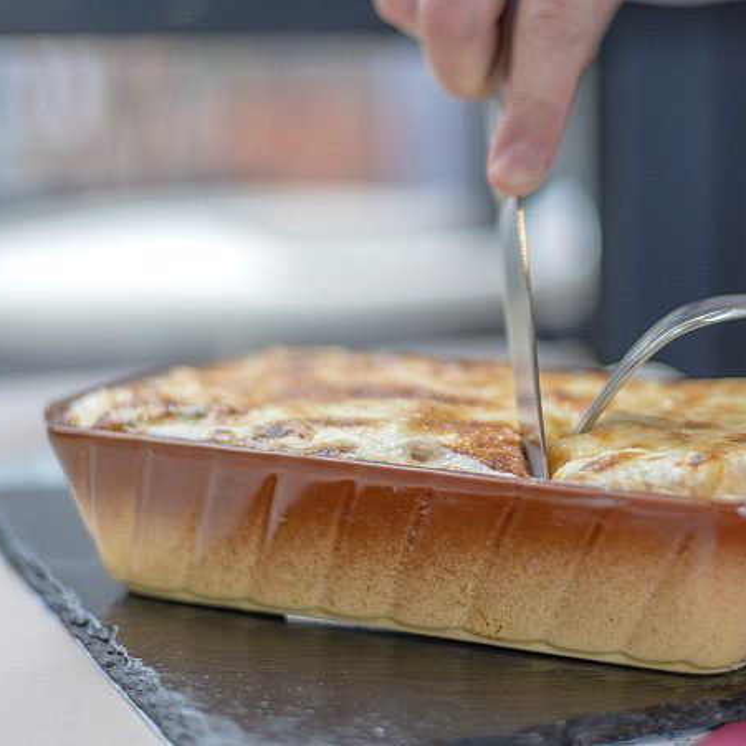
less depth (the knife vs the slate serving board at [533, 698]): The slate serving board.
